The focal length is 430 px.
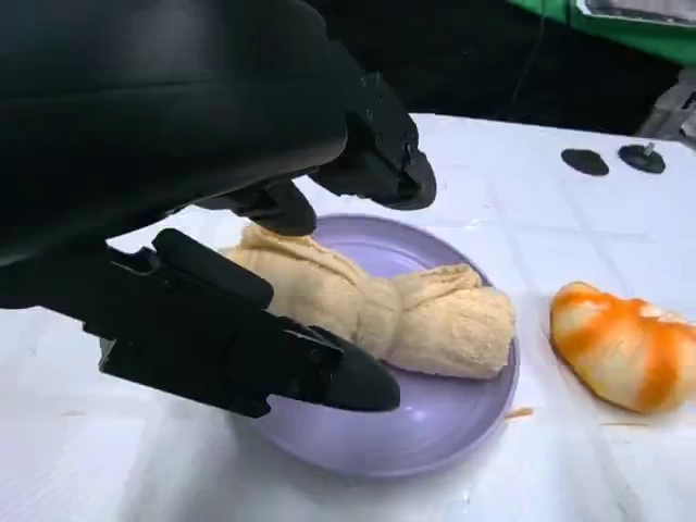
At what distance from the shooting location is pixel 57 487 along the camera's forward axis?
0.686 ft

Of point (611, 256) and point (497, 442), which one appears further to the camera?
point (611, 256)

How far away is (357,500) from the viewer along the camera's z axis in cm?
22.2

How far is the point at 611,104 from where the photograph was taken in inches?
30.54

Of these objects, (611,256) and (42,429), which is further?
(611,256)

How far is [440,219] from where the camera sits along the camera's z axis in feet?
1.316

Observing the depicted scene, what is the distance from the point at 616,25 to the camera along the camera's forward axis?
0.689 metres

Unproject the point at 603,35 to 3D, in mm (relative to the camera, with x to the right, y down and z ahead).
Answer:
(411, -377, 698)

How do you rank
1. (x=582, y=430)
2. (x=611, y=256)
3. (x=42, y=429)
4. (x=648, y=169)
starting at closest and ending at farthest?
(x=42, y=429) < (x=582, y=430) < (x=611, y=256) < (x=648, y=169)

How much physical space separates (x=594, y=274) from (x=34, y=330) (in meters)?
0.427

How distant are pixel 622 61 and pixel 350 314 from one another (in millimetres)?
773

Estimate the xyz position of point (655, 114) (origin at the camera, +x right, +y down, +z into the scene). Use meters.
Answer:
(0.555, -0.274, 0.780)

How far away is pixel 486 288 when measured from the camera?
264mm

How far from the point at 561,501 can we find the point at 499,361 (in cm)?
8.2

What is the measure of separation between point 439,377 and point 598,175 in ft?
1.204

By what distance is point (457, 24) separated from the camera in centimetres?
69.7

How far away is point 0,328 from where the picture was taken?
0.266 metres

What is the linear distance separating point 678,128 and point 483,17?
1.426ft

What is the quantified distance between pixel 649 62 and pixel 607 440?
0.741 meters

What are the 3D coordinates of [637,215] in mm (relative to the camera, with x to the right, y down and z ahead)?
(300, -50, 448)

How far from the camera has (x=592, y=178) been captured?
1.604 feet

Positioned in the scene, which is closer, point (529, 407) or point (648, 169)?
point (529, 407)

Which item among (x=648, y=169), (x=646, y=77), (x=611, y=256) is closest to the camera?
(x=611, y=256)
